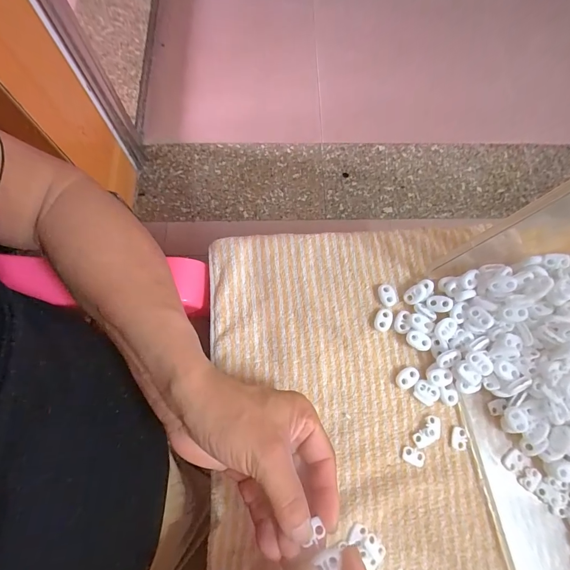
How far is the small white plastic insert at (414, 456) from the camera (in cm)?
28.9
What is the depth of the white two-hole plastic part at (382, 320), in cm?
32.2
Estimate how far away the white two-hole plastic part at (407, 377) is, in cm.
30.8
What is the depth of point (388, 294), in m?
0.327
